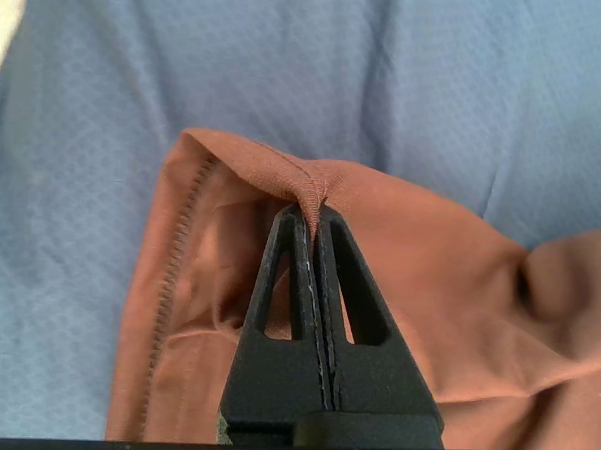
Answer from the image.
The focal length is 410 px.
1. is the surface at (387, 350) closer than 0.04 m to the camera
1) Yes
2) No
2
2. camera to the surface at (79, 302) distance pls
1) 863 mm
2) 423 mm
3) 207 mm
3
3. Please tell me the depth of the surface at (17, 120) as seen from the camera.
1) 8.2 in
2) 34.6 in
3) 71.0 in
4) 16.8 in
1
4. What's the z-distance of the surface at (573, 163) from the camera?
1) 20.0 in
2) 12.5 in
2
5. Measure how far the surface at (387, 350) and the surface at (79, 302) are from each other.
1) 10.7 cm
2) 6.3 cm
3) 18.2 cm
3
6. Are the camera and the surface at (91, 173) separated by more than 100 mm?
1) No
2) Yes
2
